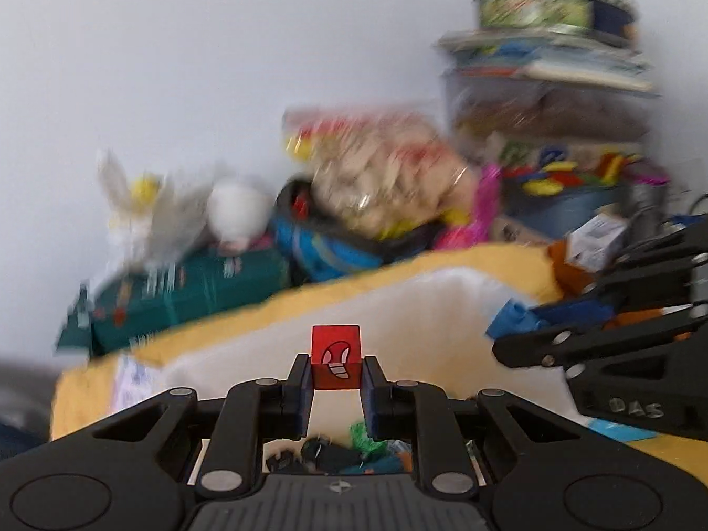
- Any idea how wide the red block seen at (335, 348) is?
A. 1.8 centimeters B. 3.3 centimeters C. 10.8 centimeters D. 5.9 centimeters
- A.
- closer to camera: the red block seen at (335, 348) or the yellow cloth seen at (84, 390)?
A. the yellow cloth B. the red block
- B.
